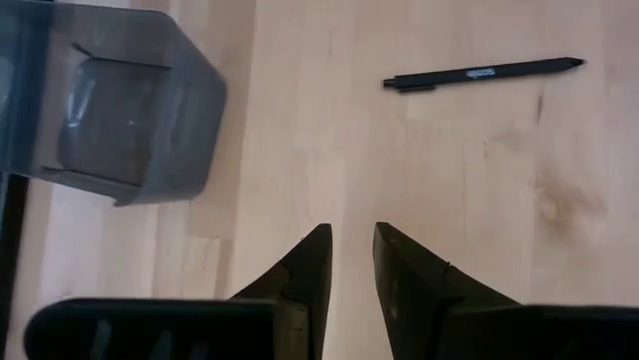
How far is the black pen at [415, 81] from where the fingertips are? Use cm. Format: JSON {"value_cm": 19.1}
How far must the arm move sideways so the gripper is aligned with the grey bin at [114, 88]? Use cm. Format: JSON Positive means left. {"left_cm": 22.4}
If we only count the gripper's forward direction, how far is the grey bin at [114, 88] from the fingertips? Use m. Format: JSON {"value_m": 0.243}
